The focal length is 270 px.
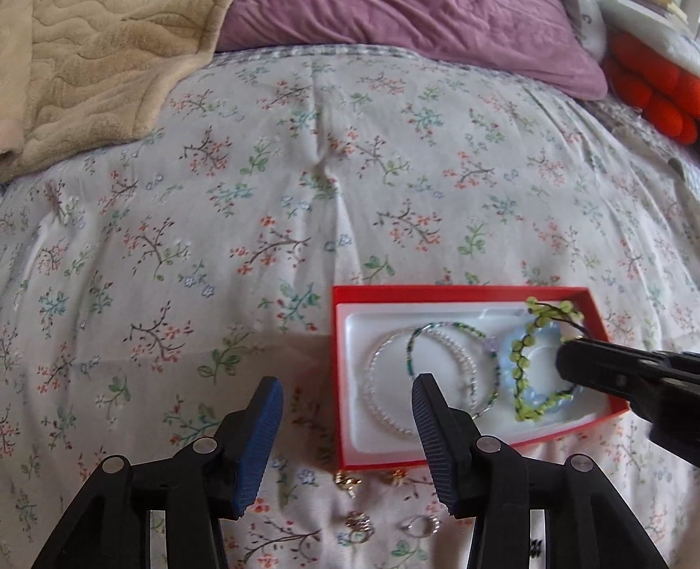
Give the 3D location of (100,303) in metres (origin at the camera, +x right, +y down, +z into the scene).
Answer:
(-0.210, 0.008, 0.210)

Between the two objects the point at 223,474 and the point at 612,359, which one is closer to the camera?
the point at 223,474

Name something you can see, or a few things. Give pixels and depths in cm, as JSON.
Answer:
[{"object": "floral bedspread", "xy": [306, 197], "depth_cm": 26.6}, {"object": "pale pink bead", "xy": [491, 344], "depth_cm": 17.8}, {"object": "white liner", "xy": [356, 376], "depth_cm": 16.3}]

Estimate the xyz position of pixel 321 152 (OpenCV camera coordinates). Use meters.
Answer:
(-0.028, -0.137, 0.289)

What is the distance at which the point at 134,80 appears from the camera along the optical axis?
304 mm

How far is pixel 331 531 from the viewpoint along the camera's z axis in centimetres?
14.8

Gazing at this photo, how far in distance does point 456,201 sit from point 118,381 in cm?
31.8

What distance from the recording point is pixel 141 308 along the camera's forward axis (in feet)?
0.68

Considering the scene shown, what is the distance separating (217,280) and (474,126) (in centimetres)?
31.5

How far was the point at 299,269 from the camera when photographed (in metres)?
0.23

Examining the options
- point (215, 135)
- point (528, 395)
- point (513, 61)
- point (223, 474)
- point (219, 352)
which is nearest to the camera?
point (223, 474)

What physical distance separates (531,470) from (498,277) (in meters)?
0.20

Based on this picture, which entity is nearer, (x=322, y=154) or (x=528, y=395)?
(x=528, y=395)

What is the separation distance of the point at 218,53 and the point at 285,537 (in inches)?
25.91

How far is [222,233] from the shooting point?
9.49 inches

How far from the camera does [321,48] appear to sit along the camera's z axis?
1.214 ft

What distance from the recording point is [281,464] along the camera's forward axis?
16.4 cm

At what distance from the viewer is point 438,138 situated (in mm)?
305
